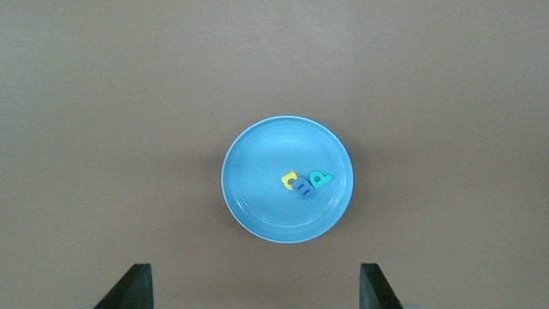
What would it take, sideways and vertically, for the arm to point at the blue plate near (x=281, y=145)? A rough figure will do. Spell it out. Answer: one centimetre to the right; two centimetres up
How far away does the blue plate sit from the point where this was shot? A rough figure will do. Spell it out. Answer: fifty-four centimetres
